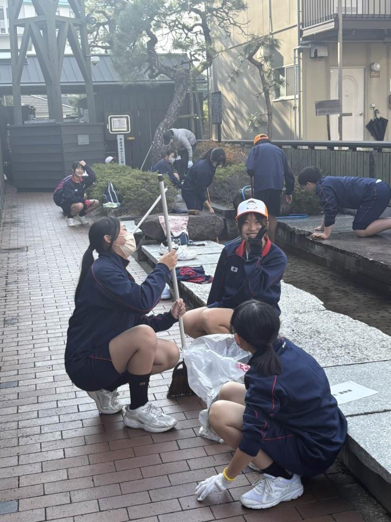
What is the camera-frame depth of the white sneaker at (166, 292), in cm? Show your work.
Edges: (167, 283), (163, 300)
Real size across the line of sight ≈ 19.7 cm
Size in the image = √((167 - 163)² + (300 - 283)²) = 17 px
Focal length ≈ 650 px
Depth = focal length × real size / size in the image = 650 × 19.7 / 17 = 753.2 cm
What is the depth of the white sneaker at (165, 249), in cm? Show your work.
Edges: (159, 250), (178, 246)
Real size across the line of sight ≈ 27.5 cm
Size in the image = √((178 - 159)² + (250 - 246)²) = 19 px
Depth = focal length × real size / size in the image = 650 × 27.5 / 19 = 940.8 cm
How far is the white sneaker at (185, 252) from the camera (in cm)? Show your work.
Edges: (177, 253), (196, 253)
Real size across the line of sight ≈ 24.8 cm
Size in the image = 196 - 177 = 19 px
Depth = focal length × real size / size in the image = 650 × 24.8 / 19 = 848.4 cm
